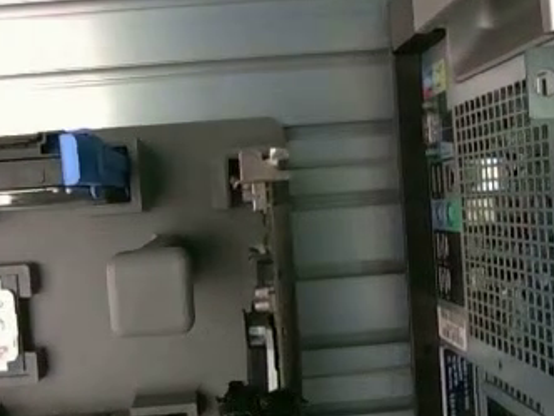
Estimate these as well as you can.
Q: Which of the point at 526,201 and the point at 239,344 is the camera farther from? Answer in a sentence.
A: Comparing how far the point at 526,201 and the point at 239,344 are from the camera, the farther is the point at 239,344.
Q: Give the depth of the grey tray at 72,233 relative to the camera. Answer in millimetres. Answer in a sentence.
A: From where the picture was taken, the grey tray at 72,233 is about 356 mm away.
Q: Check whether the point at 146,161 lies at a greater depth than the point at 533,126.
A: yep
Q: Quick one: depth of the point at 284,343? Answer in millimetres. Answer in a sentence.
A: From the lens, the point at 284,343 is about 298 mm away.
Q: the point at 336,27 further than 200 mm from cam
A: yep
